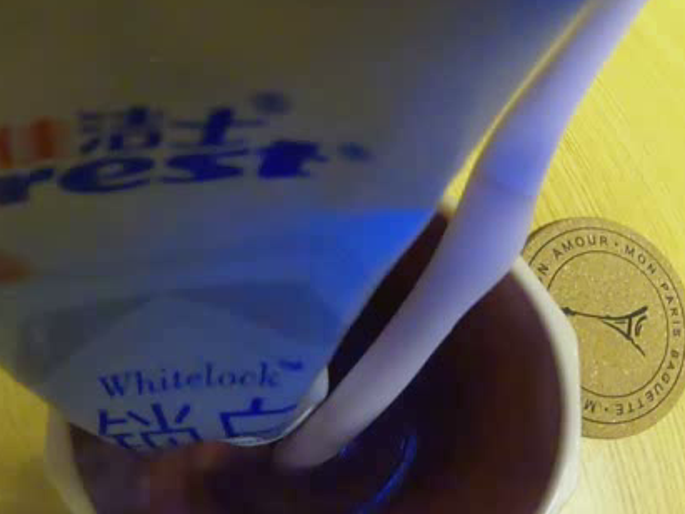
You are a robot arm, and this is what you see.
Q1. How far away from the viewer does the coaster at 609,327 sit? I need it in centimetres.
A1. Roughly 18.4 centimetres.

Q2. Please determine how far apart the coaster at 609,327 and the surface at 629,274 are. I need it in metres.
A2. That's roughly 0.028 metres.

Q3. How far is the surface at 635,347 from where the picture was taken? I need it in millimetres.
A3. I'd estimate 183 millimetres.

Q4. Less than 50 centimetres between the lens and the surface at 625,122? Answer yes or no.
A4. yes

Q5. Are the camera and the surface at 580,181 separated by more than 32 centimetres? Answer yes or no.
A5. no

